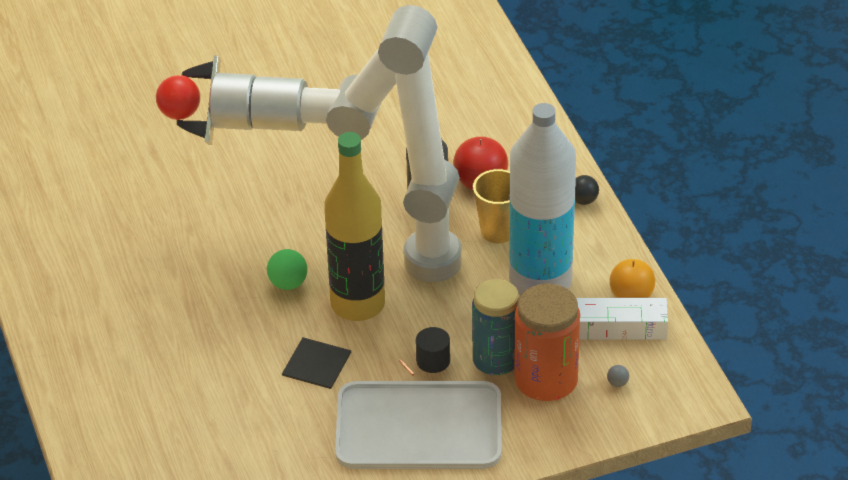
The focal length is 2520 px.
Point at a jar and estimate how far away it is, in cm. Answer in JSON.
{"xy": [494, 326], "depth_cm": 330.6}
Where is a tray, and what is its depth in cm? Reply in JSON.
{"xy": [418, 425], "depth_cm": 331.4}
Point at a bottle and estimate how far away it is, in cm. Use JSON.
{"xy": [354, 238], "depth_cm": 334.6}
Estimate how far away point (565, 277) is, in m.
3.468
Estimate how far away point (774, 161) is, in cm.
494.1
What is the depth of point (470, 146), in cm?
360.1
